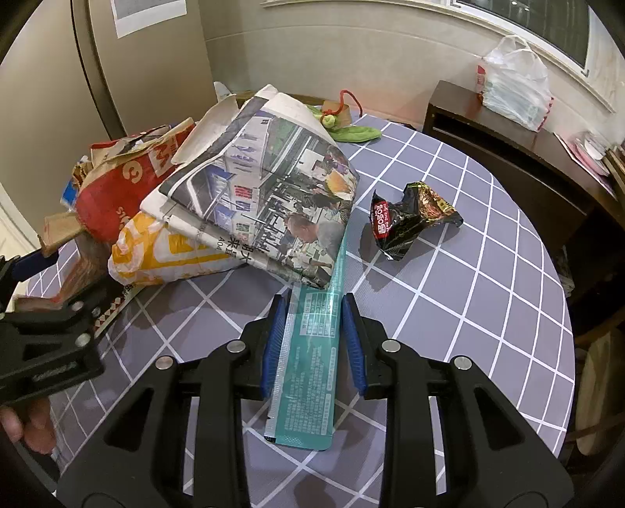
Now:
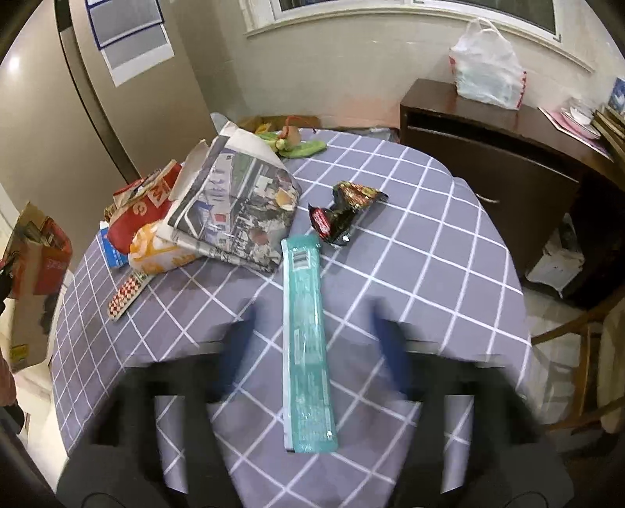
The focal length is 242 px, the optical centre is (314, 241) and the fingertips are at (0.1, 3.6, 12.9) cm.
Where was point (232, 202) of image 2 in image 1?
[263, 176]
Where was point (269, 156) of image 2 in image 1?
[318, 129]
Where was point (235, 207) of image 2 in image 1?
[268, 182]
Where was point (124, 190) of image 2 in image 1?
[111, 144]
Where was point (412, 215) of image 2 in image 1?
[488, 241]
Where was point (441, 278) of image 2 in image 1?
[521, 319]
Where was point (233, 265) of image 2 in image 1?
[255, 270]
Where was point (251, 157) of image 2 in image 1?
[296, 125]
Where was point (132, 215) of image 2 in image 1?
[119, 179]
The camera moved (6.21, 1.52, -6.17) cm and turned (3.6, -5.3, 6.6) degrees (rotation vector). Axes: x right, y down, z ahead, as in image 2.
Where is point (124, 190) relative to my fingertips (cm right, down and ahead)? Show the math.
Match in image 1: (111, 144)
Lens distortion: too large to triangulate
Depth ≈ 20.3 cm
Right of the camera ≈ -21.1 cm
Down from the camera ≈ -5.6 cm
From the fingertips = (right, down, depth) − fingertips = (-21.1, -5.6, 20.3) − (0.1, 3.6, 12.9) = (-21.2, -9.2, 7.4) cm
Between the fingers? no
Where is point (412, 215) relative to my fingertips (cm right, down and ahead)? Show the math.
Match in image 1: (488, 241)
Lens distortion: too large to triangulate
Depth ≈ 19.7 cm
Right of the camera ≈ 8.5 cm
Down from the camera ≈ -2.2 cm
From the fingertips = (right, down, depth) − fingertips = (8.5, -2.2, 19.7) − (0.1, 3.6, 12.9) = (8.4, -5.8, 6.8) cm
Between the fingers? no
